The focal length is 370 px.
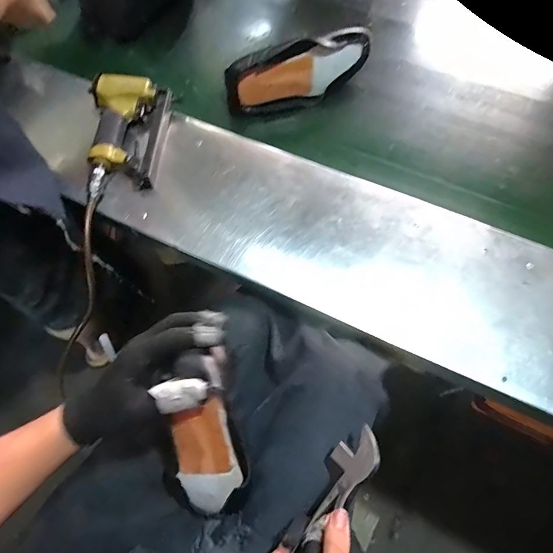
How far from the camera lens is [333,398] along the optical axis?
43.3 centimetres

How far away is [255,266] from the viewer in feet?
1.678

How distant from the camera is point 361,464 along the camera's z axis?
35.9cm

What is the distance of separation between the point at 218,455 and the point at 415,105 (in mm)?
645

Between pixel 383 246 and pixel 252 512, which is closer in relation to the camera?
pixel 252 512

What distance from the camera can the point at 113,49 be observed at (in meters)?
0.768

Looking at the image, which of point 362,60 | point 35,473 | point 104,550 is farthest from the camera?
point 362,60

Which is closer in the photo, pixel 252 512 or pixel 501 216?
pixel 252 512

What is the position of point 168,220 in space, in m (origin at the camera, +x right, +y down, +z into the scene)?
(-0.160, -0.083, 0.548)

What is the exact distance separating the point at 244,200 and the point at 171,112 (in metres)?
0.224

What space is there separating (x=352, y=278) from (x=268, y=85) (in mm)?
382

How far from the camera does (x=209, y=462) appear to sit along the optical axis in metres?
0.383

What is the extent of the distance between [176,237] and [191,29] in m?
0.560

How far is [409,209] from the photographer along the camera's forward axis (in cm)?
54.4

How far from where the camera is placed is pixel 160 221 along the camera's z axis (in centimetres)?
54.9

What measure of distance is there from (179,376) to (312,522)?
7.58 inches

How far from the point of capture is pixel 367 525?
57.3 cm

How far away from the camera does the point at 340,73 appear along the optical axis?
66.7 centimetres

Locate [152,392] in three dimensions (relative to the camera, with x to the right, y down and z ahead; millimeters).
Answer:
(-109, 103, 325)

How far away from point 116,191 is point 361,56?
487 millimetres

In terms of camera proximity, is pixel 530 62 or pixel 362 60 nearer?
pixel 362 60

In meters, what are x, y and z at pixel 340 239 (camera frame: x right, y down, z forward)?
(0.091, -0.053, 0.527)

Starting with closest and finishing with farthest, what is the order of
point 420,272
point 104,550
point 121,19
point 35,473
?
point 35,473, point 104,550, point 420,272, point 121,19
